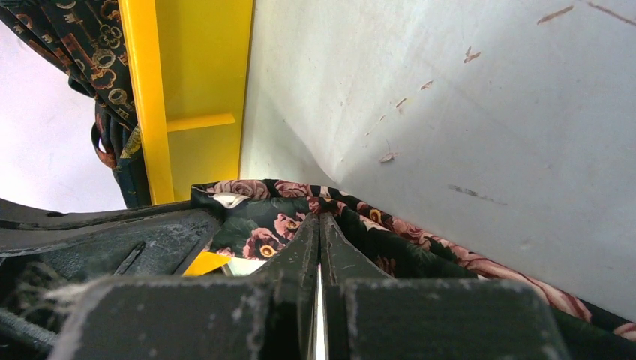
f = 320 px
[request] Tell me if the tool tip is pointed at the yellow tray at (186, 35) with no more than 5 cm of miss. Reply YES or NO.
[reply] NO
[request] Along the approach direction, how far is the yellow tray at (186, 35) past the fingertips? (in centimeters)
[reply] 6.6
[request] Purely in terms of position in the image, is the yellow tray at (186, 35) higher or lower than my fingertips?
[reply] higher
